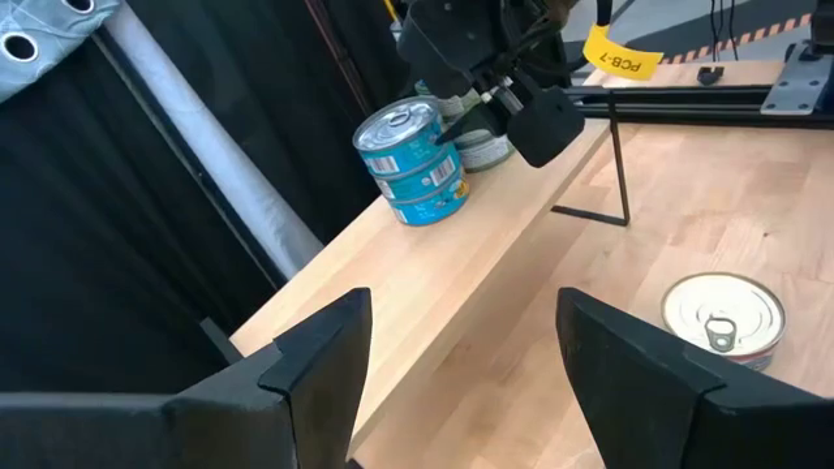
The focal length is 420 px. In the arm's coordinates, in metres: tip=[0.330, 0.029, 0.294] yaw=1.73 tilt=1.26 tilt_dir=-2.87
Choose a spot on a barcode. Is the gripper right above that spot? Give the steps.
Barcode: pixel (445, 170)
Where the gripper would land: below the image
Offset right in the image ≈ -0.026 m
Offset up in the image ≈ 0.269 m
Image right, in the arm's axes = (cos(yaw), sin(yaw)) = (cos(1.73), sin(1.73)) = (-0.159, 0.987)
Image up, in the arm's axes = (-sin(yaw), cos(yaw)) = (-0.987, -0.159)
Move = offset right * image right + offset up * image up = -0.026 * (-0.159, 0.987) + 0.269 * (-0.987, -0.159) = (-0.261, -0.068) m
Goal = tip + move = (0.330, 0.029) + (-0.261, -0.068) = (0.069, -0.039) m
Length of the move = sqrt((-0.261)^2 + (-0.068)^2) = 0.270 m
Lined up (within 0.02 m)? 0.270 >= 0.02, so no
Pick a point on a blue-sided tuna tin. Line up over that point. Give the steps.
Blue-sided tuna tin: pixel (395, 136)
Where the gripper would land: below the image
Offset right in the image ≈ -0.057 m
Offset up in the image ≈ 0.272 m
Image right, in the arm's axes = (cos(yaw), sin(yaw)) = (cos(1.73), sin(1.73)) = (-0.159, 0.987)
Image up, in the arm's axes = (-sin(yaw), cos(yaw)) = (-0.987, -0.159)
Move = offset right * image right + offset up * image up = -0.057 * (-0.159, 0.987) + 0.272 * (-0.987, -0.159) = (-0.259, -0.100) m
Goal = tip + move = (0.330, 0.029) + (-0.259, -0.100) = (0.071, -0.071) m
Length of the move = sqrt((-0.259)^2 + (-0.100)^2) = 0.278 m
Lined up before moving (within 0.02 m)? 0.278 >= 0.02, so no
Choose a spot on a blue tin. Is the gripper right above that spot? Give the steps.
Blue tin: pixel (409, 186)
Where the gripper would land: below the image
Offset right in the image ≈ -0.059 m
Offset up in the image ≈ 0.258 m
Image right, in the arm's axes = (cos(yaw), sin(yaw)) = (cos(1.73), sin(1.73)) = (-0.159, 0.987)
Image up, in the arm's axes = (-sin(yaw), cos(yaw)) = (-0.987, -0.159)
Move = offset right * image right + offset up * image up = -0.059 * (-0.159, 0.987) + 0.258 * (-0.987, -0.159) = (-0.245, -0.099) m
Goal = tip + move = (0.330, 0.029) + (-0.245, -0.099) = (0.085, -0.070) m
Length of the move = sqrt((-0.245)^2 + (-0.099)^2) = 0.264 m
Lined up (within 0.02 m)? 0.264 >= 0.02, so no
